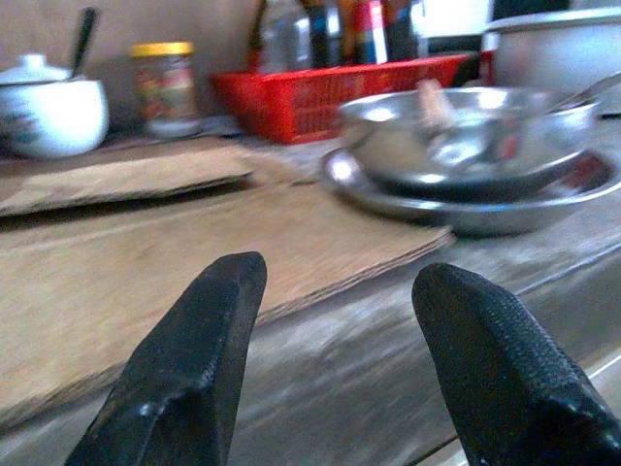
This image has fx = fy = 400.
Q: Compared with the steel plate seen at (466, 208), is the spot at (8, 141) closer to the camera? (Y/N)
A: N
